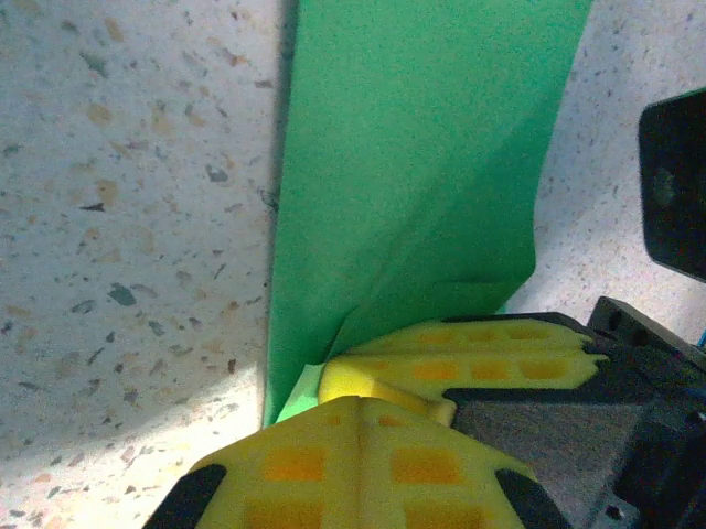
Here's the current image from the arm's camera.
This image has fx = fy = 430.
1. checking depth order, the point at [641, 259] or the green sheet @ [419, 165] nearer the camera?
the green sheet @ [419, 165]
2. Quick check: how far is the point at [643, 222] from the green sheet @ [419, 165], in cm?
6.6 cm
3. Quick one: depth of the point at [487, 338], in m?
0.113 m
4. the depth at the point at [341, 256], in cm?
10.0 cm
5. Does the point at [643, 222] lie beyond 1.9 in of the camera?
yes
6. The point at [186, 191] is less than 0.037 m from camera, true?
no
